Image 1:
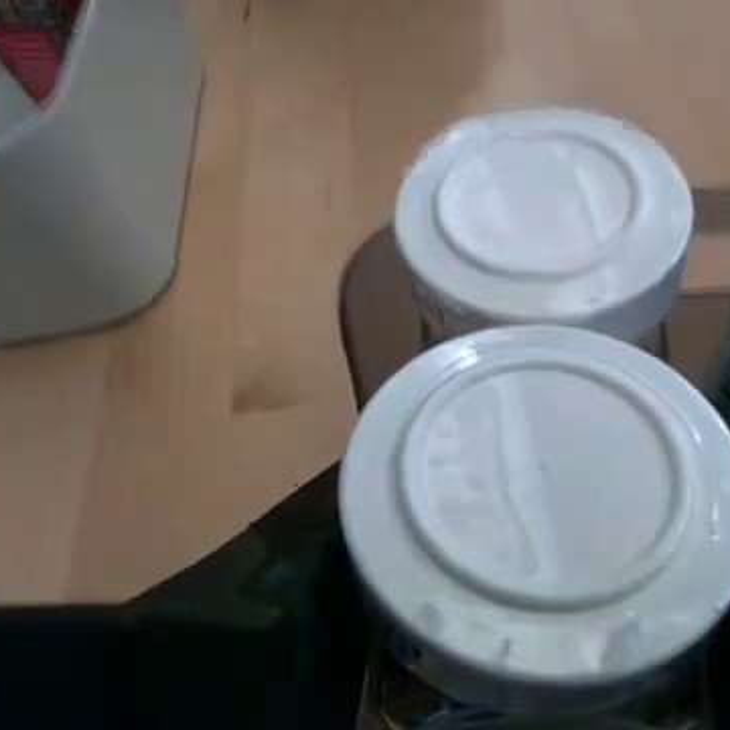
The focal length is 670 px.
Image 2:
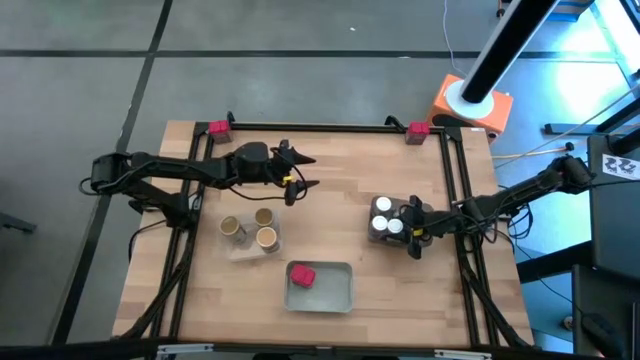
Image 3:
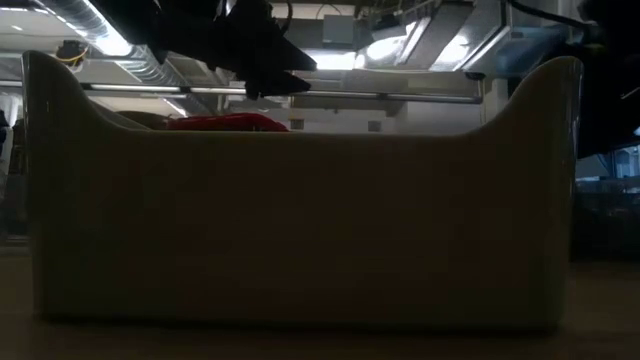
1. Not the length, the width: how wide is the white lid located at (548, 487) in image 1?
42 mm.
